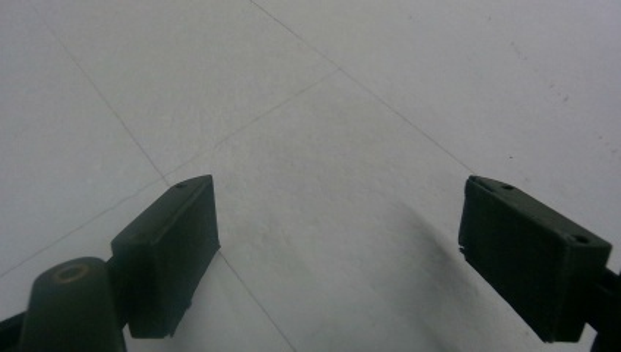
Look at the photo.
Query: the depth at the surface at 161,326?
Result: 0.067 m.
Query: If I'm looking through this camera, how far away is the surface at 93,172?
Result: 0.127 m.
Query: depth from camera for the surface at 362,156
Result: 0.137 m.
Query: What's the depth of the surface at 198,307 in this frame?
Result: 0.104 m.
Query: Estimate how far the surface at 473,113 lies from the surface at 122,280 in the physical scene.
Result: 0.154 m.
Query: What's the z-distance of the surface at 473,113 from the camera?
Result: 0.151 m.
